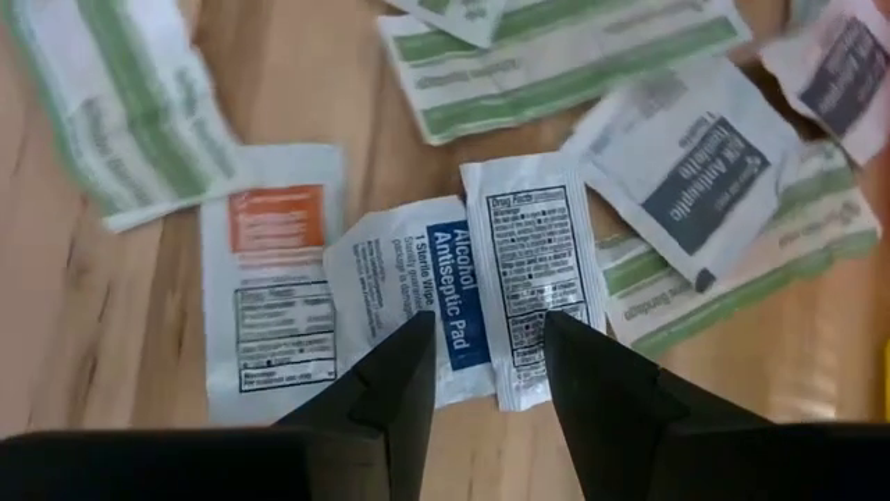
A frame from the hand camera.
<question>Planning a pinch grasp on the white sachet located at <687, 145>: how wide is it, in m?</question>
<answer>0.056 metres.</answer>
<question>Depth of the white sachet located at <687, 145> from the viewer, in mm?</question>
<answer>123 millimetres.</answer>
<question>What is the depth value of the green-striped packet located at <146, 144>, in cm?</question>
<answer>10.0 centimetres.</answer>
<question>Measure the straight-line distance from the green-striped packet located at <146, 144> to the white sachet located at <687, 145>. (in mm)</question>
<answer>135 millimetres.</answer>
